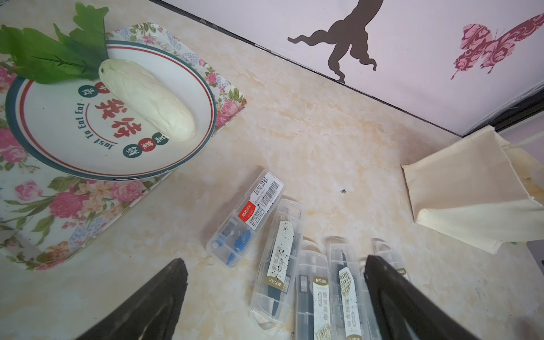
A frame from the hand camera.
Q: To reach the plate seen at (72, 124), which way would the canvas bag seen at (471, 200) need to slide across the image, right or left?
A: Left
Q: Hey, can you tell whether the white vegetable is left or right of the gripper in this picture?
A: Left
Q: Versus the floral tray seen at (57, 209), is the canvas bag seen at (471, 200) further right or further left in the image?
A: Right
Q: which vertical way in the frame should the gripper move to line up with the white vegetable?
A: Up
Q: Imagine the robot picked up the canvas bag seen at (471, 200) and placed it at the floral tray seen at (57, 209). Would it have moved the object closer to the camera or farther from the camera?
A: Closer
Q: Will moving the gripper forward by 20 cm overshoot the white vegetable at the fingertips?
A: Yes
